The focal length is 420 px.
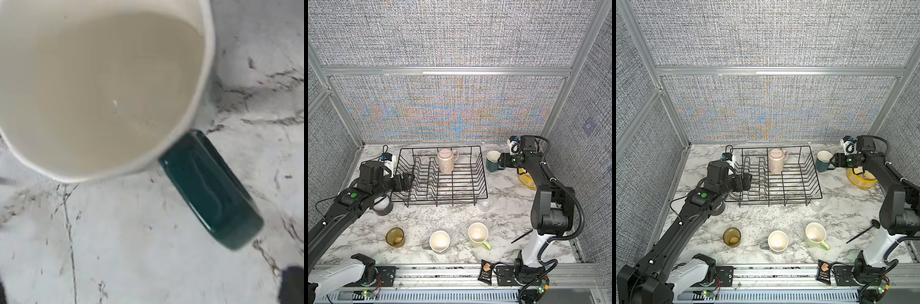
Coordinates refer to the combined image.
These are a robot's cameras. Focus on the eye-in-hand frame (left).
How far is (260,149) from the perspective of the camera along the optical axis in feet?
0.750

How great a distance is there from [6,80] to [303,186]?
155 mm

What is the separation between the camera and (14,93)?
0.495ft

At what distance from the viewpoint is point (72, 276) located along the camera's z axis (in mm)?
253

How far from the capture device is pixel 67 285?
0.254m

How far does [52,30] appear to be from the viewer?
16.1cm

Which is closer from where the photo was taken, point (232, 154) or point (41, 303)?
point (232, 154)

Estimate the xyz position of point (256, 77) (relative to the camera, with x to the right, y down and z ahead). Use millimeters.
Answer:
(57, -39, 228)

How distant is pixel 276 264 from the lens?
0.745 ft

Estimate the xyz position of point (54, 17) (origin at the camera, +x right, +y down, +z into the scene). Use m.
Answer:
(-0.039, -0.050, 0.159)

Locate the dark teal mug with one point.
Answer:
(96,52)

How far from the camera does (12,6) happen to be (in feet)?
0.482

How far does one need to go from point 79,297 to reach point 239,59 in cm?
15.2

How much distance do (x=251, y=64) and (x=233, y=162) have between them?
0.166 feet

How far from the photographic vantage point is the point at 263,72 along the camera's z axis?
228mm

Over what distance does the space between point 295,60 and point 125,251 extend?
0.134m
